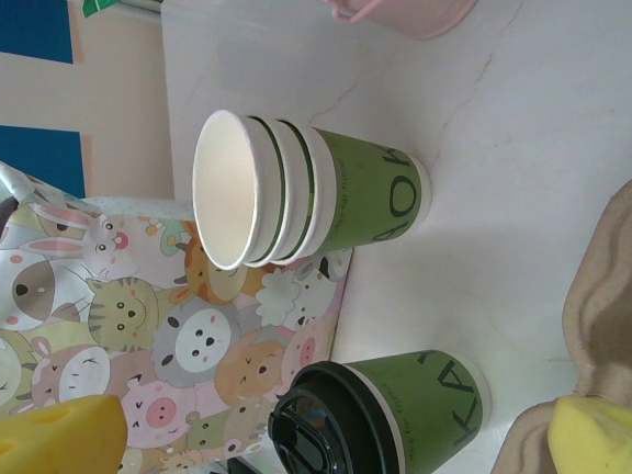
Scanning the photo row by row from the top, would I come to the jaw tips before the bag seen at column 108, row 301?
No.
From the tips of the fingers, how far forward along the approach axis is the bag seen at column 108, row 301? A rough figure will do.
Counting only the direction the gripper points, the bag is ahead of the jaw tips by 150 millimetres.
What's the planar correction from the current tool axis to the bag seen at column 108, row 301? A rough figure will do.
The sideways and vertical offset from the gripper's axis to the bag seen at column 108, row 301 is 137 millimetres to the left and 64 millimetres down.
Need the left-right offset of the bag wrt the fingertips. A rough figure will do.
The left/right displacement of the bag relative to the tool tip is 137 millimetres to the left.
